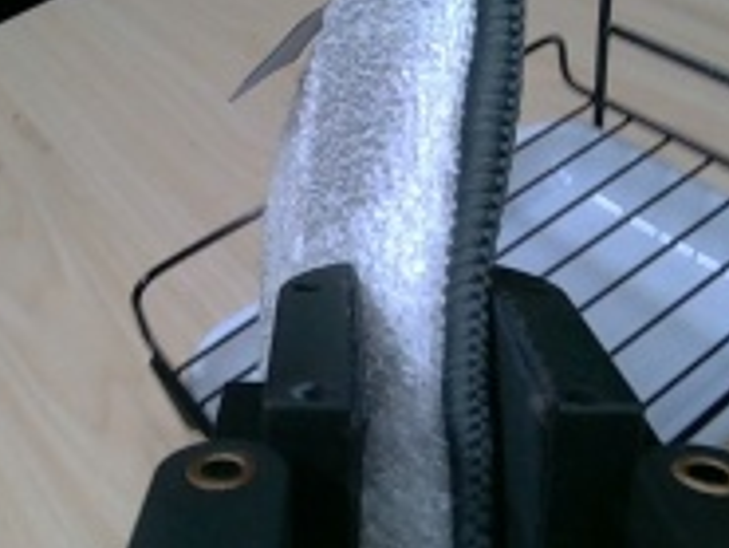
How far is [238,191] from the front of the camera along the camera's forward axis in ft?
1.262

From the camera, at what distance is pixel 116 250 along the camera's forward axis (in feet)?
1.212

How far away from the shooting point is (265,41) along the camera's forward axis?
472 mm

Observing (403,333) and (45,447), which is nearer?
(403,333)

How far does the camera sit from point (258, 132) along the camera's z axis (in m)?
0.414

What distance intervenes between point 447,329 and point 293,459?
25 mm

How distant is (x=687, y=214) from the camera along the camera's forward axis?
0.314 m

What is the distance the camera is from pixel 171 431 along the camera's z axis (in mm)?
298

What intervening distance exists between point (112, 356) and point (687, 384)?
0.676ft

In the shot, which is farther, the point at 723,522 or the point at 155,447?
the point at 155,447

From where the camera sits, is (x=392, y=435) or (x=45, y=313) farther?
(x=45, y=313)

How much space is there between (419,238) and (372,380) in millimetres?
17

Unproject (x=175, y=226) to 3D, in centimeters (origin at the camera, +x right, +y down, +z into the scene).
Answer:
(-8.4, -2.1, 37.4)

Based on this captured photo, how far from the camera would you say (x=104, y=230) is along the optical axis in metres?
0.381

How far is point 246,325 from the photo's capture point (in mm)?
300

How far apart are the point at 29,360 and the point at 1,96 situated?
0.700ft

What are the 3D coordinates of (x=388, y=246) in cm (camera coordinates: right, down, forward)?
(0.3, -0.3, 9.8)

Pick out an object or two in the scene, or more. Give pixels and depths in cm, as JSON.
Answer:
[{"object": "silvery mitt", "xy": [384, 155], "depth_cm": 10.5}]
